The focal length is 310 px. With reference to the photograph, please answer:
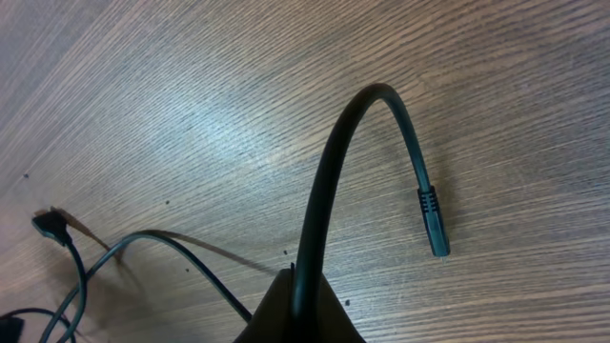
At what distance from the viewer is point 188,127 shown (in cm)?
21.8

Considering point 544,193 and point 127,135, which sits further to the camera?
point 127,135

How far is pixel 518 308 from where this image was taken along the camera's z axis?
172 millimetres

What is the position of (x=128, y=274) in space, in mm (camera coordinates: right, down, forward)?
(-167, 100, 295)

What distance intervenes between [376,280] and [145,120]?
201 mm

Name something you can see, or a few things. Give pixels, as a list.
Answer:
- cable [328,171]

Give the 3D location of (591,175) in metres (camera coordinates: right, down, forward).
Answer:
(0.135, 0.002, 0.142)

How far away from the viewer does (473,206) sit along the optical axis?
0.17 meters

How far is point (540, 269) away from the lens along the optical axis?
0.16 meters

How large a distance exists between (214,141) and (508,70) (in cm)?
17.3

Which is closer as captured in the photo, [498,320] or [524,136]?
[524,136]

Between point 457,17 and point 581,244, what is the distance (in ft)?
0.42

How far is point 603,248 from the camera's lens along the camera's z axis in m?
0.15

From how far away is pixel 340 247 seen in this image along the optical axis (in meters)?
0.20

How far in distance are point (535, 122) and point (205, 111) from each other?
188 mm

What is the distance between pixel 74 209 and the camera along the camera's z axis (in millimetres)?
296

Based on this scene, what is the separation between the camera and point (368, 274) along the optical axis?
0.20 metres

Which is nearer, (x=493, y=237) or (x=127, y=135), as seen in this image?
(x=493, y=237)
